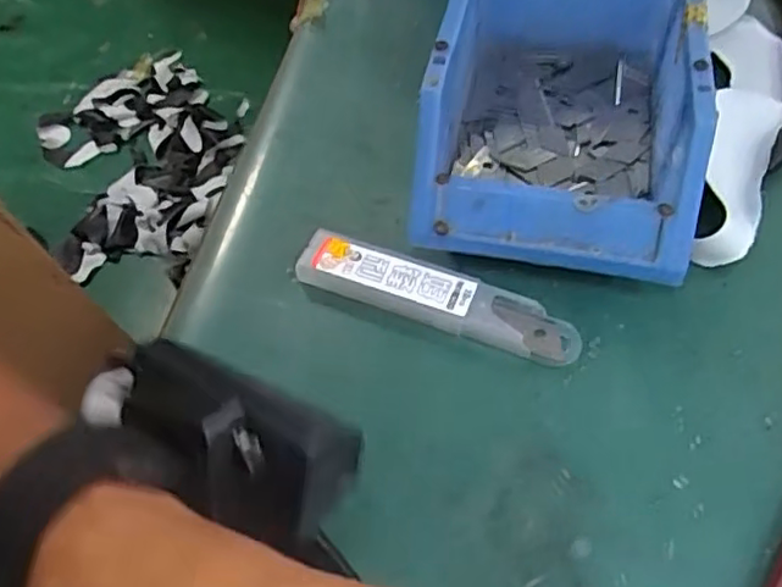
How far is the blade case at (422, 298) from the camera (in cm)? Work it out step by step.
Edges: (300, 253), (582, 347)
True size ≈ 13.2 cm
Size in pixels = sqrt((582 - 300)^2 + (347 - 253)^2) = 297 px
Focal length ≈ 740 px
Depth = focal length * true size / size in pixels = 740 * 13.2 / 297 = 32.9 cm
